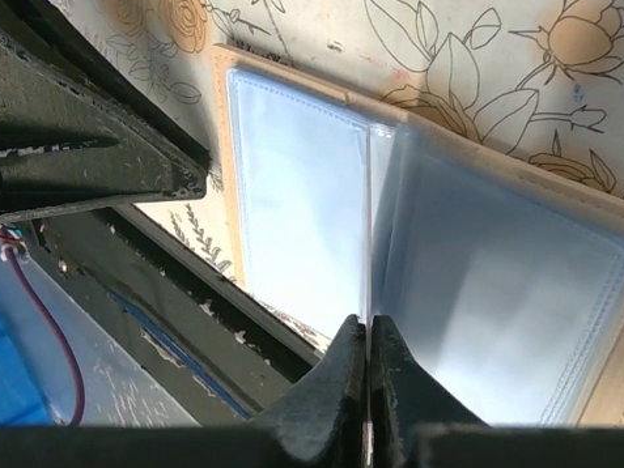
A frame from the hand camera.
Question: Is the surface at <73, 188> nearer to the camera than the surface at <574, 422>, or the other way round?
Answer: The surface at <574, 422>, by the look of it.

Question: Which of these is closer to the viewer: the surface at <42, 34> or the surface at <415, 92>?
Answer: Looks like the surface at <415, 92>.

Question: Estimate depth: the surface at <52, 237>.
Answer: It's roughly 42.9 centimeters from the lens.

Question: the camera and the surface at <110, 34> less than 20 centimeters apart? Write 1 for yes and 0 for no.
Answer: 0

Question: How far off is the surface at <68, 186> from whoever took this picture?
Answer: Maybe 21.6 centimeters.

